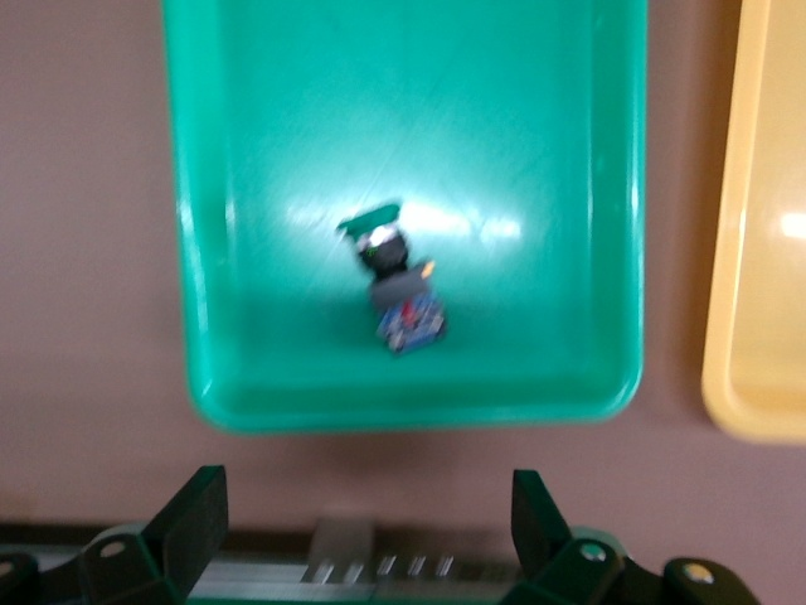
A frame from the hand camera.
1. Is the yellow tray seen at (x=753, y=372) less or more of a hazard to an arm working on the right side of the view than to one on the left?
More.
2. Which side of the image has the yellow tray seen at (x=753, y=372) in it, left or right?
Right.
